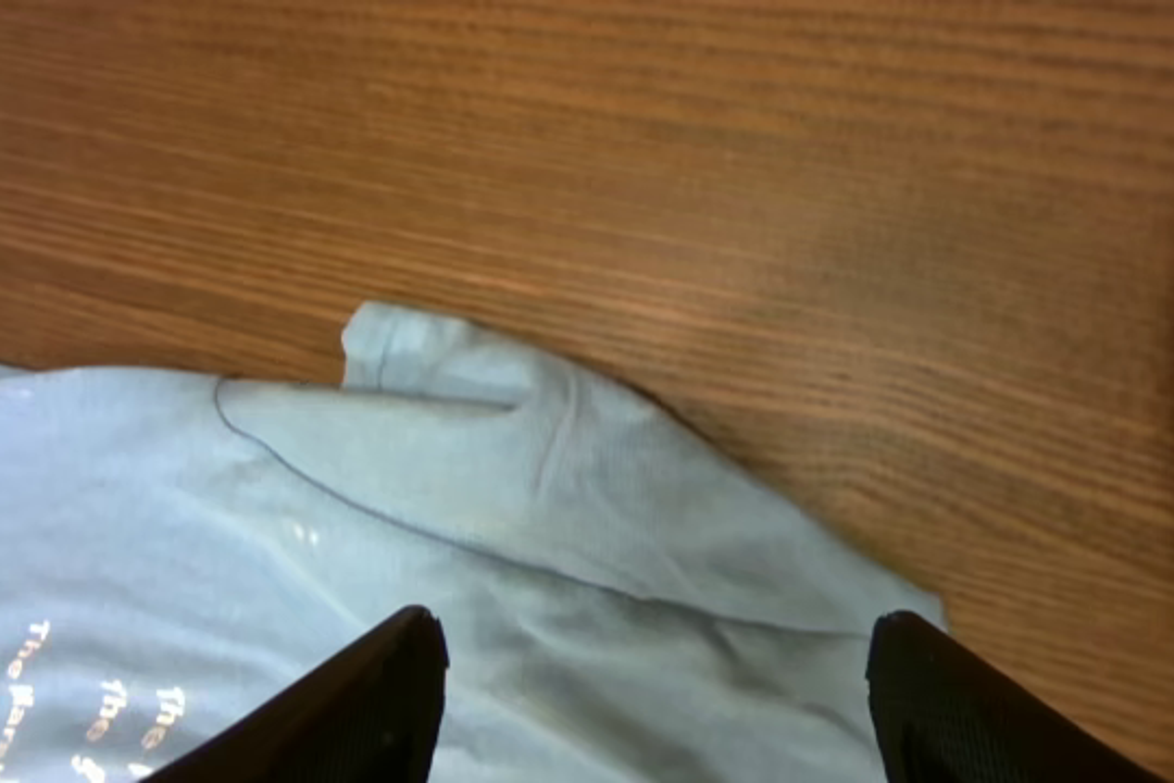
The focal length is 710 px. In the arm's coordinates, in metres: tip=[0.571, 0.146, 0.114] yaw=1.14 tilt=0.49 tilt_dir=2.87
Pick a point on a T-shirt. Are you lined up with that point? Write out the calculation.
T-shirt: at (214, 518)
Spot straight below the gripper: (687, 526)
Error right in the picture: about -0.154 m
Error up in the picture: about -0.001 m
Picture right, in the arm's axes = (cos(yaw), sin(yaw)) = (cos(1.14), sin(1.14)) = (0.418, 0.909)
Picture up, in the arm's axes = (-sin(yaw), cos(yaw)) = (-0.909, 0.418)
Move = error right * picture right + error up * picture up = -0.154 * (0.418, 0.909) + (-0.001) * (-0.909, 0.418) = (-0.063, -0.140) m
Target = tip + move = (0.571, 0.146) + (-0.063, -0.140) = (0.508, 0.006) m
Length of the move = sqrt((-0.063)^2 + (-0.140)^2) = 0.154 m
Lined up (within 0.02 m)? 0.154 >= 0.02, so no
